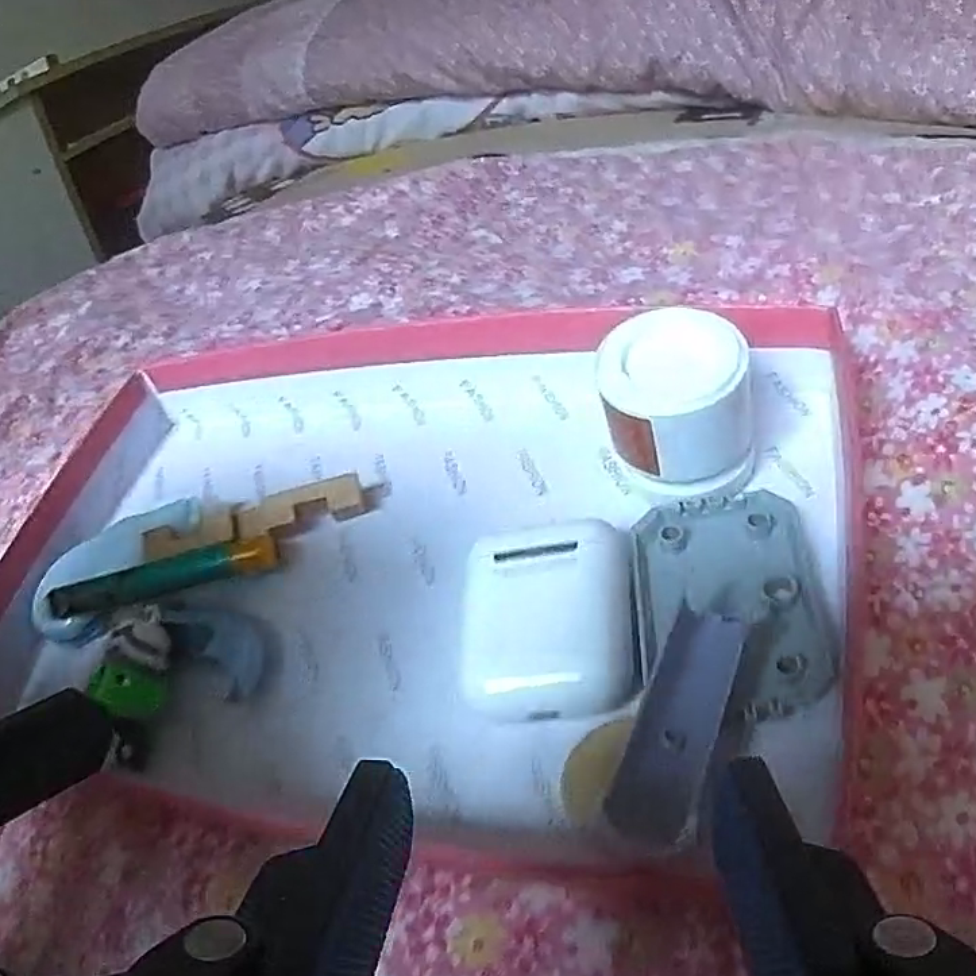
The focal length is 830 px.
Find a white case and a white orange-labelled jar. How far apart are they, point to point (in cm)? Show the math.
White case: pixel (546, 613), depth: about 20.0 cm
White orange-labelled jar: pixel (681, 397), depth: about 20.4 cm
Offset in the image plane: about 6.3 cm
Depth offset = 20.4 - 20.0 = 0.4 cm
Total distance = sqrt(offset in the image plane^2 + depth offset^2) = sqrt(6.3^2 + 0.4^2) = 6.3 cm
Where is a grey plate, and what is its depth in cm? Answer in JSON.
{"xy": [741, 593], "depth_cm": 20.8}
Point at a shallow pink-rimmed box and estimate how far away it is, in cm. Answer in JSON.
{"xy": [849, 525], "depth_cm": 19.7}
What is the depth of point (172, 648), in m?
0.241
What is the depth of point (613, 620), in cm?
19.7
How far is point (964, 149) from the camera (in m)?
0.449
